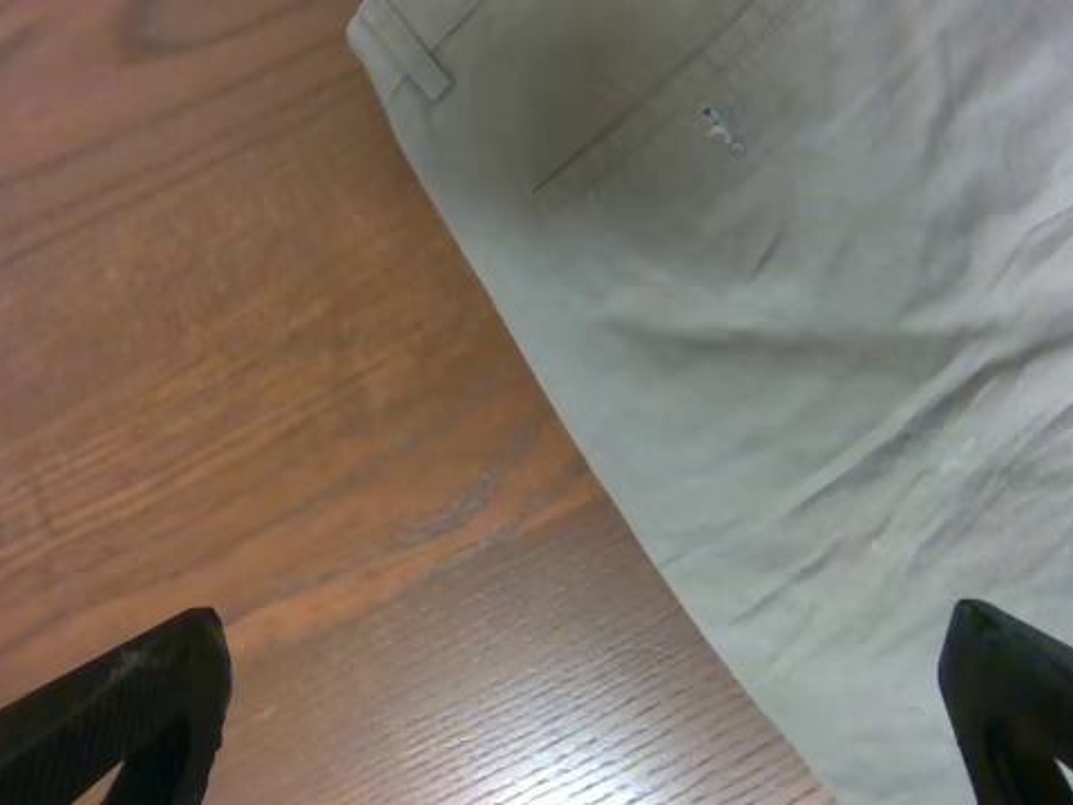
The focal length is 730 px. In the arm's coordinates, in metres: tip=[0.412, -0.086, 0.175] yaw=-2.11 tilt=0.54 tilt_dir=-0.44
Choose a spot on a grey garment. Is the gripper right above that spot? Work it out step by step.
Grey garment: pixel (895, 298)
Where the gripper would land: (611, 542)
Gap right in the picture ≈ 0.100 m
Gap up in the picture ≈ 0.086 m
Picture right, in the arm's axes = (cos(yaw), sin(yaw)) = (cos(-2.11), sin(-2.11)) = (-0.513, -0.858)
Picture up, in the arm's axes = (-sin(yaw), cos(yaw)) = (0.858, -0.513)
Move = gap right * picture right + gap up * picture up = 0.100 * (-0.513, -0.858) + 0.086 * (0.858, -0.513) = (0.022, -0.130) m
New position = tip + move = (0.412, -0.086) + (0.022, -0.130) = (0.434, -0.216) m
Length of the move = sqrt(0.022^2 + (-0.130)^2) = 0.132 m
Lined up (within 0.02 m)? 0.132 >= 0.02, so no
